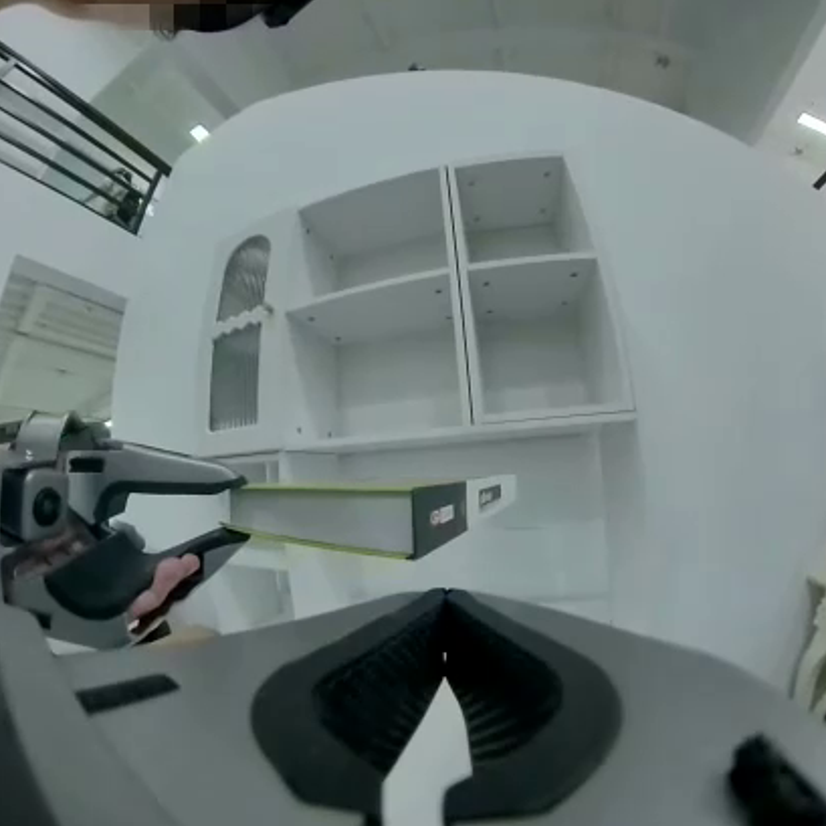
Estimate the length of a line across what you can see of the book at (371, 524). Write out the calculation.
True size: about 3.3 cm
Endpoints: (370, 483), (372, 554)
Apparent size = sqrt((372 - 370)^2 + (554 - 483)^2) = 71 px
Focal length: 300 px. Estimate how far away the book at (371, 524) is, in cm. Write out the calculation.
Distance = focal length * true size / apparent size = 300 * 3.3 / 71 = 13.9 cm
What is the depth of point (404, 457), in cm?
81.1
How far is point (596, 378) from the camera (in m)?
0.62
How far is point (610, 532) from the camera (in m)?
0.66
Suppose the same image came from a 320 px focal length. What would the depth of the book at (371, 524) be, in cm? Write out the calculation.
Distance = focal length * true size / apparent size = 320 * 3.3 / 71 = 14.9 cm
